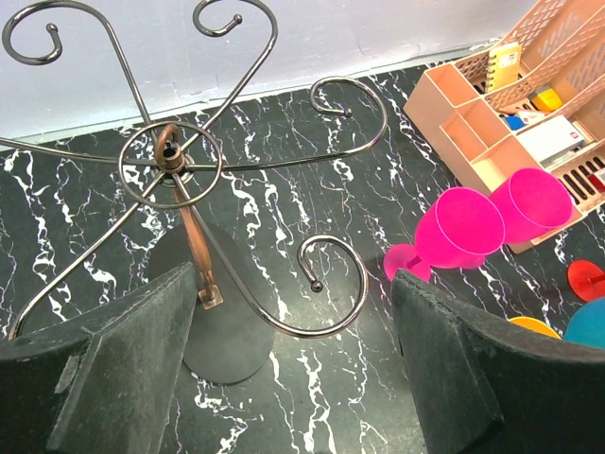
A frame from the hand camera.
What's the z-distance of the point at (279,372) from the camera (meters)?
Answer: 0.469m
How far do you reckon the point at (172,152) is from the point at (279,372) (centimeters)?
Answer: 35.3cm
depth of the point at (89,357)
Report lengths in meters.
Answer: 0.074m
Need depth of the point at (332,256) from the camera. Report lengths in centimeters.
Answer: 54.4cm
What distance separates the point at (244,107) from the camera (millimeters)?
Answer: 632mm
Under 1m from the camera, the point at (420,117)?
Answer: yes
